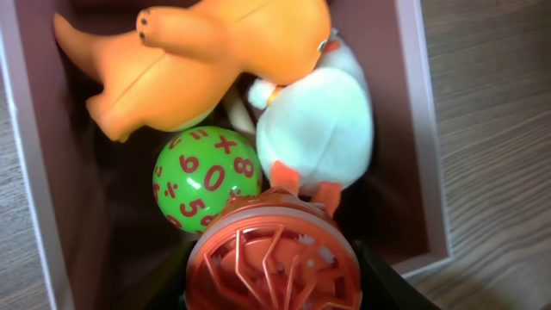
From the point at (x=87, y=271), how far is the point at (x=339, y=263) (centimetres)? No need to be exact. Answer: 13
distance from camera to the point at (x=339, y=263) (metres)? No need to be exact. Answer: 0.08
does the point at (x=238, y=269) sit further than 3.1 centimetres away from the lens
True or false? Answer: True
